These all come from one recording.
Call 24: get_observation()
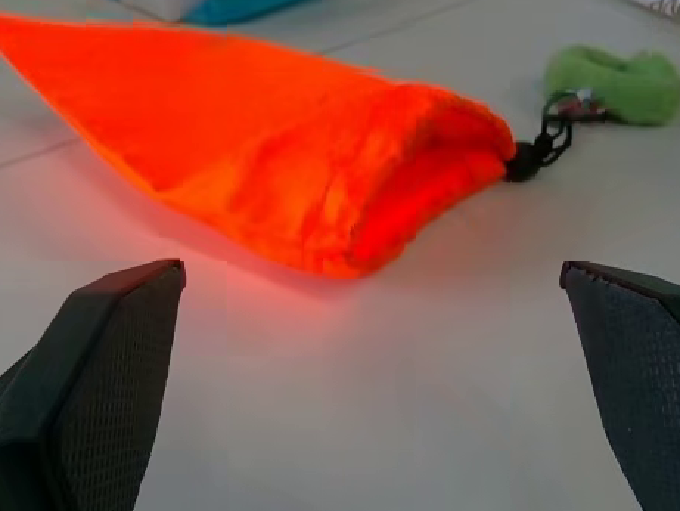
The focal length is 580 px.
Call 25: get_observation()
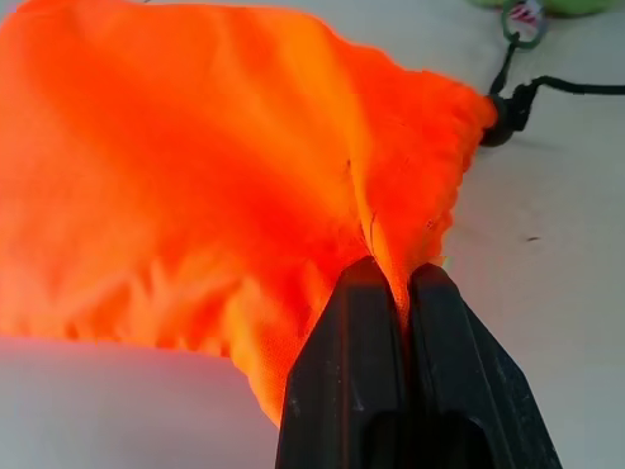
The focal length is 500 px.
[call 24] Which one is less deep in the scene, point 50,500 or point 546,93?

Point 50,500.

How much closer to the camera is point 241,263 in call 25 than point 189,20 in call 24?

29.1 centimeters.

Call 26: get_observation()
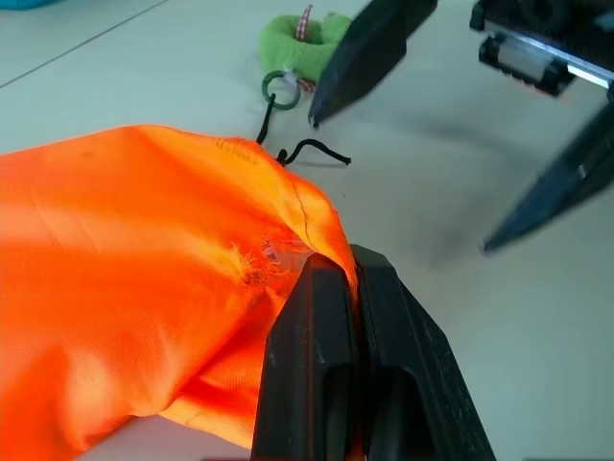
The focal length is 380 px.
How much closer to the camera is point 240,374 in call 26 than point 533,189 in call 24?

14.4 centimeters.

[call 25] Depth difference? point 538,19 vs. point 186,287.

Around 9.1 centimeters.

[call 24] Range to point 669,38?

Around 41.5 centimeters.

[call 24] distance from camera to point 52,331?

Around 6.9 centimeters.

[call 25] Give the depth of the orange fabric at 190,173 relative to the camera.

Around 13.0 centimeters.

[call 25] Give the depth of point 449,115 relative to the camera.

Around 13.3 centimeters.

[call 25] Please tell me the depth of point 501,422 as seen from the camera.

Around 5.9 centimeters.

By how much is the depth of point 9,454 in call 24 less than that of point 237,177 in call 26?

5.6 centimeters.

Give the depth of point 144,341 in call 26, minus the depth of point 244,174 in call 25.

-2.5 centimeters.

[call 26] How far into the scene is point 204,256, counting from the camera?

Around 11.2 centimeters.

